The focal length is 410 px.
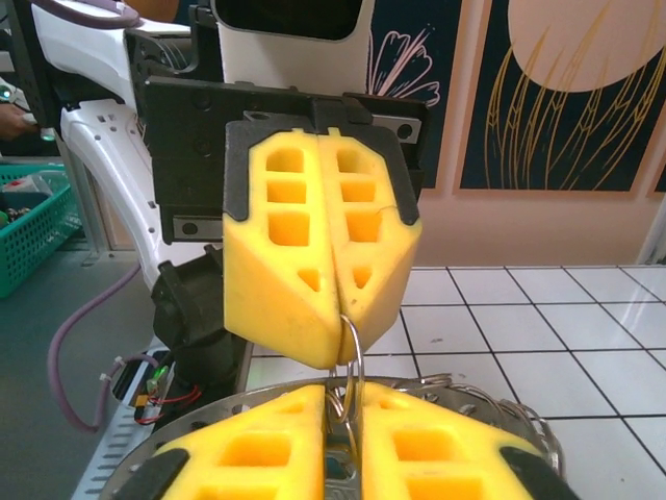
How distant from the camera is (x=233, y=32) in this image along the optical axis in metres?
0.13

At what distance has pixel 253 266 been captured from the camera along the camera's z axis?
0.305ft

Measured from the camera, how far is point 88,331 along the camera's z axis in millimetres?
531

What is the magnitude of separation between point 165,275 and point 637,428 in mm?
491

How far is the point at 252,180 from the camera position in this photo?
0.341ft

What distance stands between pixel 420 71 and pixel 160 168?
57.1cm

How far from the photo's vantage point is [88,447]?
387 mm

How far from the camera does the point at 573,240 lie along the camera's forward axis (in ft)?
2.48

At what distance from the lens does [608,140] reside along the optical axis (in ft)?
2.23

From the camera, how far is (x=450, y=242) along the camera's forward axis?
2.443 feet

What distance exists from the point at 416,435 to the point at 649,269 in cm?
82.1

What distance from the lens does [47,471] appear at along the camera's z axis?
36.5cm

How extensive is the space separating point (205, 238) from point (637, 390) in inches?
20.48

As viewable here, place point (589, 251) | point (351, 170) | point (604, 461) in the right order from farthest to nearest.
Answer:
1. point (589, 251)
2. point (604, 461)
3. point (351, 170)

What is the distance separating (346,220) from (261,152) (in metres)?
0.03

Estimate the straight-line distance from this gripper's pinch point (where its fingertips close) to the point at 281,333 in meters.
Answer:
0.02

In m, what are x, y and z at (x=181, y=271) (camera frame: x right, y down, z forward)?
(-0.141, 0.016, 0.382)

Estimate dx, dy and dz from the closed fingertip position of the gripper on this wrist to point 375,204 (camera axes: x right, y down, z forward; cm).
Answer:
(0.9, -4.7, 1.4)

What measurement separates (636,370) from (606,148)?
15.18 inches

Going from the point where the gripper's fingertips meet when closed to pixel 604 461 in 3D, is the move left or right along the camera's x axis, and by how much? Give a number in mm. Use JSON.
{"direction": "right", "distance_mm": 254}

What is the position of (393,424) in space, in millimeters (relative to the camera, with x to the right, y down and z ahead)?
(11, 29, 71)

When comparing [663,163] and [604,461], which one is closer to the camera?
[604,461]

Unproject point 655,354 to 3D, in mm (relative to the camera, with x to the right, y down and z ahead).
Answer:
(406, 126, 512)

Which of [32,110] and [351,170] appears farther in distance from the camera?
[32,110]

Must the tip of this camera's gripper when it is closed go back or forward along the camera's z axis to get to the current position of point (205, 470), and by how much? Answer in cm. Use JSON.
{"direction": "back", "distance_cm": 3.4}

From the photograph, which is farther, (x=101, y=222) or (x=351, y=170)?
(x=101, y=222)

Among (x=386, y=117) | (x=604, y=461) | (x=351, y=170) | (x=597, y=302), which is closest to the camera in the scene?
(x=351, y=170)
